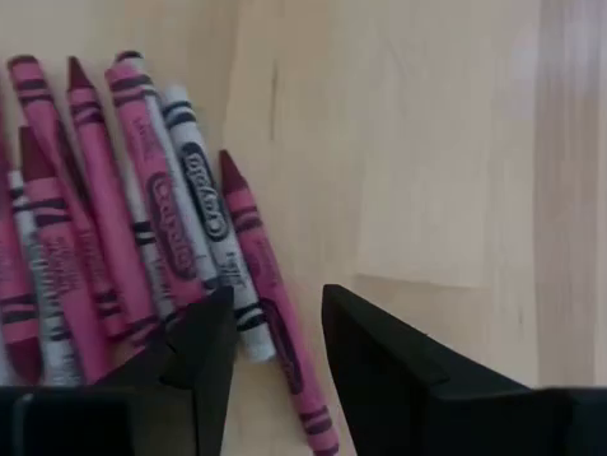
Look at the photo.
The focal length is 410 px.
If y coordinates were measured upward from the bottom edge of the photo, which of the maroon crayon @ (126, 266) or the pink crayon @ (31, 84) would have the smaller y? the maroon crayon
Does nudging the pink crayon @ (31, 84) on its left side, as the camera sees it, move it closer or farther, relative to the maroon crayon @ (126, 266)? closer
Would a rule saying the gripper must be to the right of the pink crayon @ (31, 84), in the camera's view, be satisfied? yes
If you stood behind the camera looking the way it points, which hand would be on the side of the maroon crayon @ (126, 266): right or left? left
